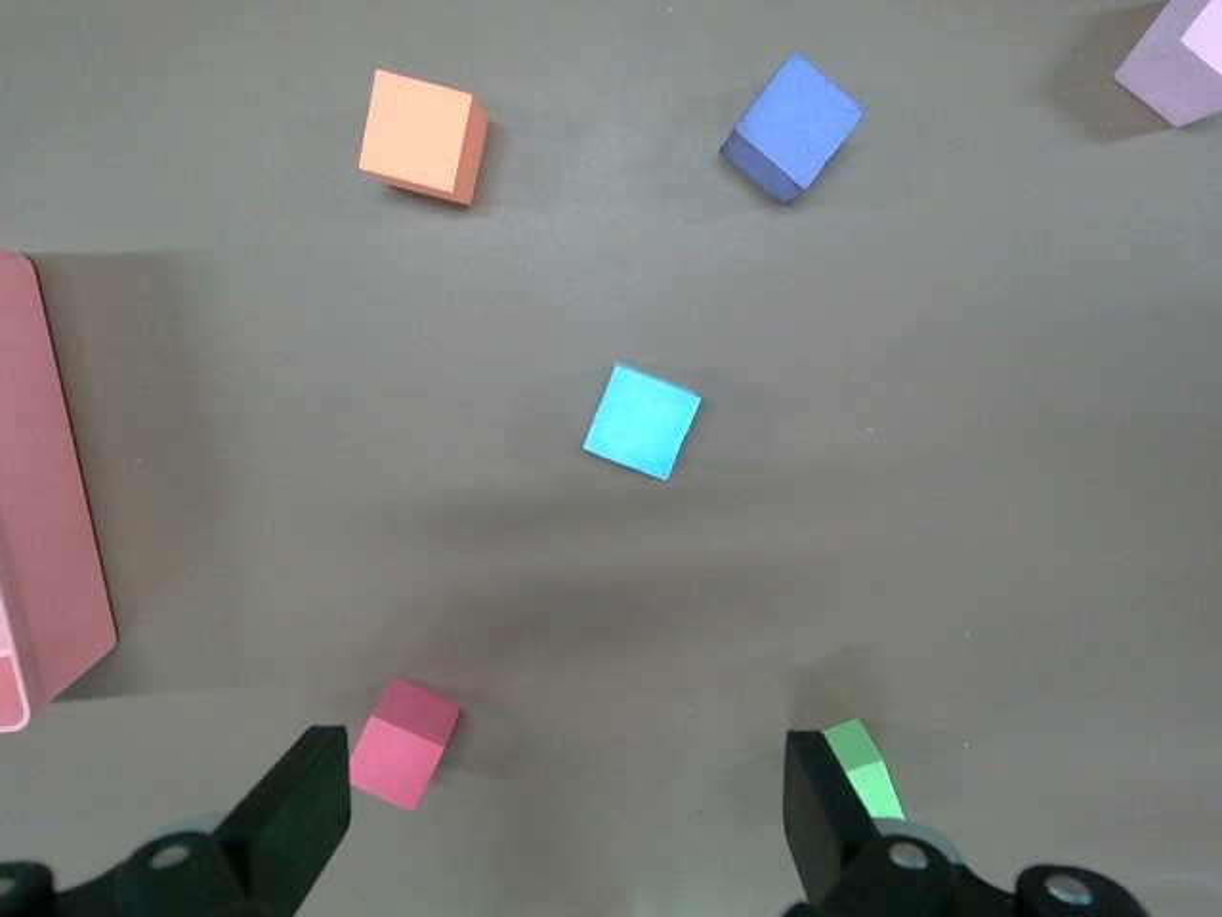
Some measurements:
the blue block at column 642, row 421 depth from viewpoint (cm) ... 48.9
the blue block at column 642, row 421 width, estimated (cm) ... 5.9
